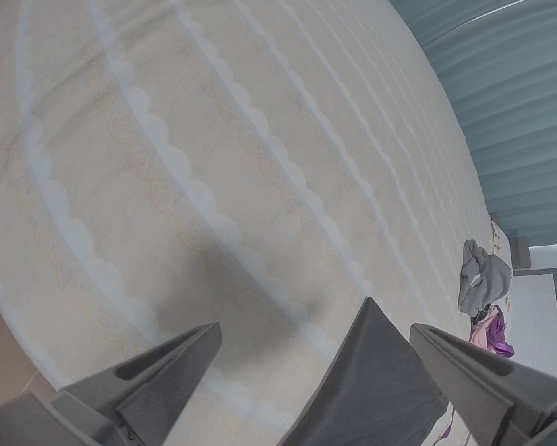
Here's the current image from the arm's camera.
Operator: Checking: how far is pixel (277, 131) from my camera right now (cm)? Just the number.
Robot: 17.6
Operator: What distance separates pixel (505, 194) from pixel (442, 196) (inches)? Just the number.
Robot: 54.0
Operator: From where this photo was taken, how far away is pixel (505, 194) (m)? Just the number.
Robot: 0.923
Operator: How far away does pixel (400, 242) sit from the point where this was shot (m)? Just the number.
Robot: 0.247
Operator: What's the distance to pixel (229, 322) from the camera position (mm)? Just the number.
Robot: 132
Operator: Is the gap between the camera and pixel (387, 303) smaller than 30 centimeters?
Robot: Yes
